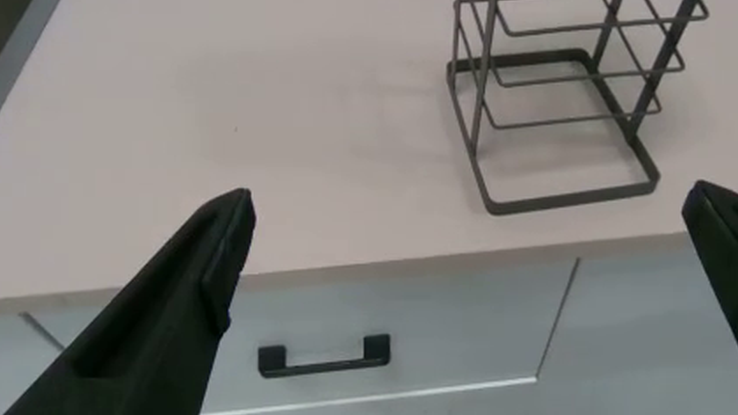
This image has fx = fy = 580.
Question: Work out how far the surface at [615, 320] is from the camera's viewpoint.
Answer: Its depth is about 45.2 cm.

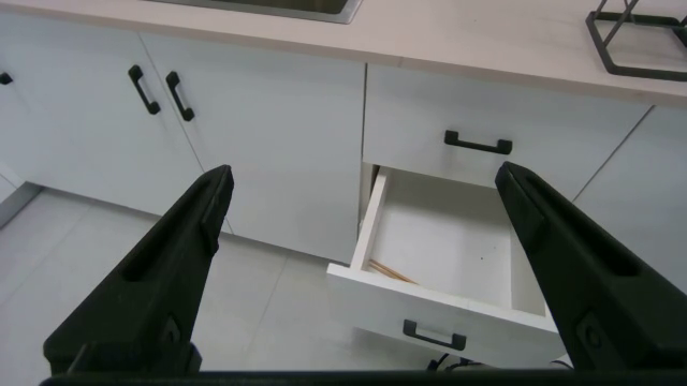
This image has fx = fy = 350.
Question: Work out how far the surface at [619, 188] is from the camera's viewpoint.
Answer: Its depth is about 56.4 cm.

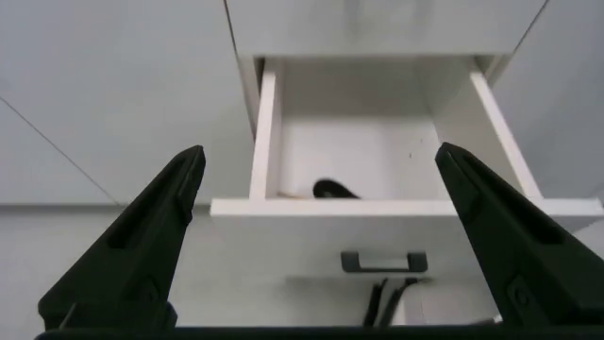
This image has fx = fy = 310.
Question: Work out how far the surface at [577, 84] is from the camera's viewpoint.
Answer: Its depth is about 46.2 cm.

